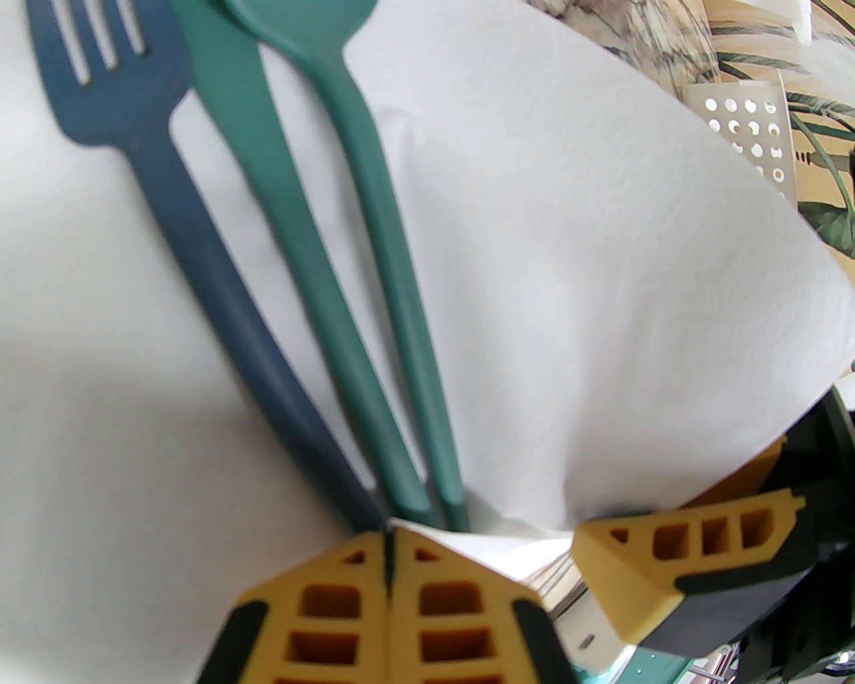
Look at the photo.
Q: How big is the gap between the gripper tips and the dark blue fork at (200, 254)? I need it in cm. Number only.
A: 6.8
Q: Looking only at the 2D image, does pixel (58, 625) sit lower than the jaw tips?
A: yes
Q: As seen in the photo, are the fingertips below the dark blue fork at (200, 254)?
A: yes
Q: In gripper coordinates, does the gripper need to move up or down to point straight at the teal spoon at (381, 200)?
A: up
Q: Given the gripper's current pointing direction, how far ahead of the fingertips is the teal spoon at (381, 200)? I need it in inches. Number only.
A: 0.7
